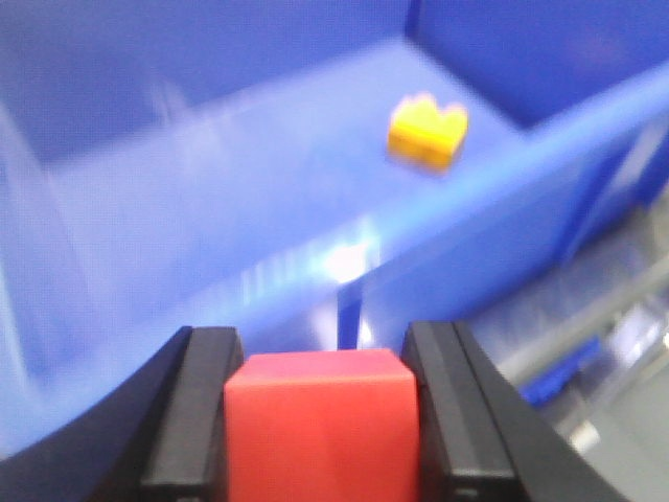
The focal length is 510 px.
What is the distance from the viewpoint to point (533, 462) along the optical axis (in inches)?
2.88

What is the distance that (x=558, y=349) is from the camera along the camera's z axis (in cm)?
35.7

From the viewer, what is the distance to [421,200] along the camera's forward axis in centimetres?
20.0

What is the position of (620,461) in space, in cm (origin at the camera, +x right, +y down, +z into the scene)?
(62.2, 48.3, 107.7)

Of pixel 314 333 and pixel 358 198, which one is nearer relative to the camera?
pixel 314 333

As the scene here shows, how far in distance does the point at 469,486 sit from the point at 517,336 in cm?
29.2

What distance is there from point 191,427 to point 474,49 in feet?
1.72

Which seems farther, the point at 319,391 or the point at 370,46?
the point at 370,46

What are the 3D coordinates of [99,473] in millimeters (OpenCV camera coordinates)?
(-27, 29, 62)

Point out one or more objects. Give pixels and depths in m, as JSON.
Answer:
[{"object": "red cube", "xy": [322, 424], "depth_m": 0.093}]

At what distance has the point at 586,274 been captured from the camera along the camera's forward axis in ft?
1.22

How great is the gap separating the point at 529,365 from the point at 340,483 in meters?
0.28

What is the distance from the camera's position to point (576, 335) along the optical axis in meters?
0.36

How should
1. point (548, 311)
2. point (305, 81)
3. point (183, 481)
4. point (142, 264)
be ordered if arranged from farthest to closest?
point (305, 81)
point (142, 264)
point (548, 311)
point (183, 481)

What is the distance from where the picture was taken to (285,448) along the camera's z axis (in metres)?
0.09

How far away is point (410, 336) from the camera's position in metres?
0.11

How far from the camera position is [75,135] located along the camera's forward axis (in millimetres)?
452
